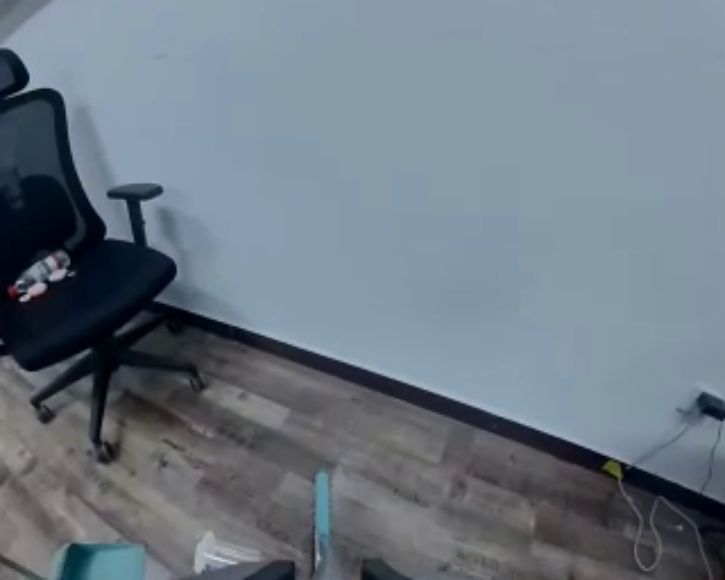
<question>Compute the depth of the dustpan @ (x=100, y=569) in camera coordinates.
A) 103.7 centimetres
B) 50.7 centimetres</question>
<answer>B</answer>
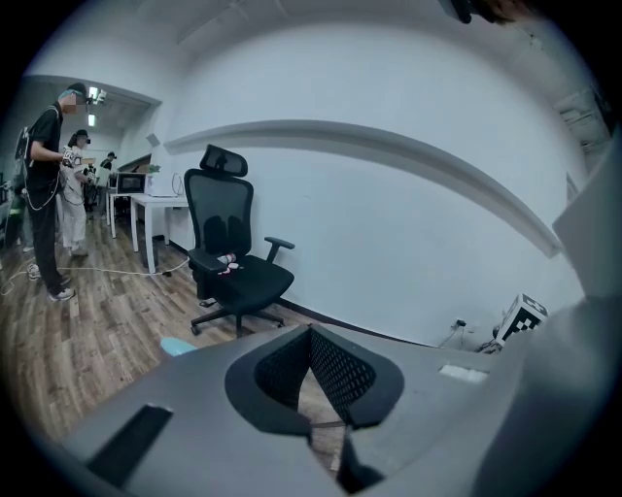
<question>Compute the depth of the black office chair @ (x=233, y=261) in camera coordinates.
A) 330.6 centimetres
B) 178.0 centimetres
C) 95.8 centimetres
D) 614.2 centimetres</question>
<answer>C</answer>
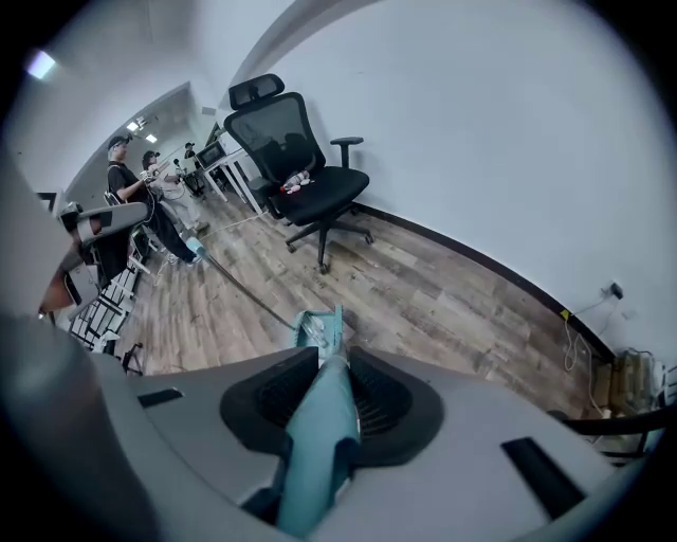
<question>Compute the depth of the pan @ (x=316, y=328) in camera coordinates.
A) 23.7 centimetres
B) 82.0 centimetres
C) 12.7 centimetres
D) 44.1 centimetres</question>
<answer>B</answer>
